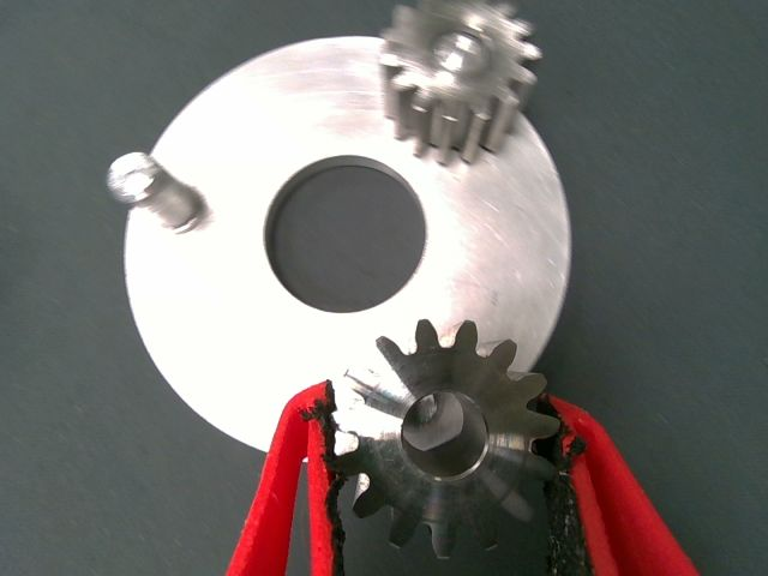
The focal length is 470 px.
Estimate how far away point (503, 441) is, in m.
0.079
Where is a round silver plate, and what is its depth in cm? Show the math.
Pixel: (235, 345)
Edges: (128, 293), (551, 163)
Size in the image = sqrt((551 - 128)^2 + (293 - 163)^2) = 443 px
Actual size: about 13.0 cm
Depth = focal length * actual size / size in the image = 470 * 13.0 / 443 = 13.8 cm
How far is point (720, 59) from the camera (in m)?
0.150
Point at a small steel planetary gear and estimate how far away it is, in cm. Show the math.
Pixel: (427, 449)
Edges: (337, 439), (533, 439)
Size in the image = 533 - 337 = 196 px
Actual size: about 3.4 cm
Depth = focal length * actual size / size in the image = 470 * 3.4 / 196 = 8.2 cm
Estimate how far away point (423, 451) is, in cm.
8.3
